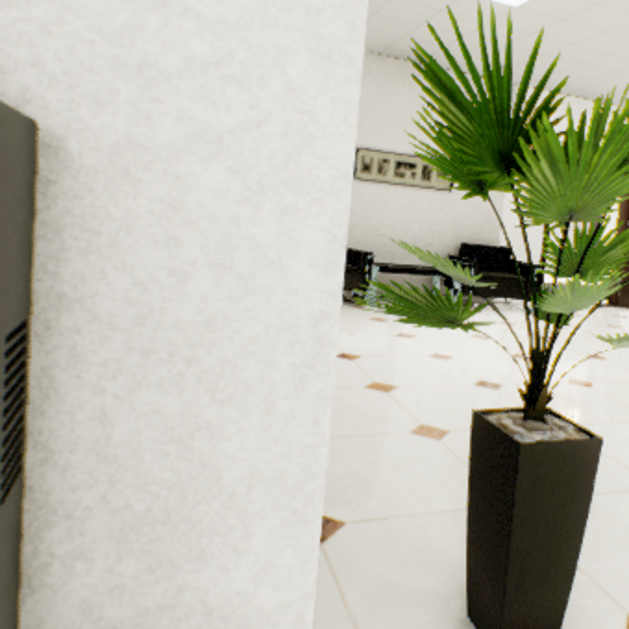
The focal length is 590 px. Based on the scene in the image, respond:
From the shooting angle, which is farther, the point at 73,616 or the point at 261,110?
the point at 73,616

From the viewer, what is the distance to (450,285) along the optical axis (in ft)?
24.7

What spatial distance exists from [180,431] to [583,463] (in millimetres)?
979

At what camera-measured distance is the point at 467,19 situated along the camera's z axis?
5.36 meters

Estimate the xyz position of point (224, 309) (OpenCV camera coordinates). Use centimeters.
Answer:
(-11, -1, 82)

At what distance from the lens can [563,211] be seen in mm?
1083

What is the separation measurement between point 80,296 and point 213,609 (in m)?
0.47

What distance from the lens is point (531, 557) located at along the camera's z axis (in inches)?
54.1

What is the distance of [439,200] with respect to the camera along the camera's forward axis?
24.9ft

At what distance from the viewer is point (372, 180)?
24.0ft

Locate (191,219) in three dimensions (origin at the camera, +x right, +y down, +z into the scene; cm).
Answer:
(-15, -12, 79)

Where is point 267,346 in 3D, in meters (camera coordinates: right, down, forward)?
(-0.06, 0.04, 0.85)

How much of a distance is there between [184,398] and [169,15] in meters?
0.48

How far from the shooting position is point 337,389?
355cm

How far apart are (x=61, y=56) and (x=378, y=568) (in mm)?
1571

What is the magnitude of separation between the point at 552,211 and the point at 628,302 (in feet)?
27.9

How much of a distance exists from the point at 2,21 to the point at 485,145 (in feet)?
2.80

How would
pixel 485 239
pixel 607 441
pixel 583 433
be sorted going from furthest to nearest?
pixel 485 239 > pixel 607 441 > pixel 583 433

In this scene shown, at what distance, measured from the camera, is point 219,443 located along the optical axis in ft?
2.81

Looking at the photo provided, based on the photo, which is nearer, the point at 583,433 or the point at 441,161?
the point at 583,433

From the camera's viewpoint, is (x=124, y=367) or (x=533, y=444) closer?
(x=124, y=367)

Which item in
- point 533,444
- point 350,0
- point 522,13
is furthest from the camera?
point 522,13

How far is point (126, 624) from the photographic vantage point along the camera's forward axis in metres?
0.88
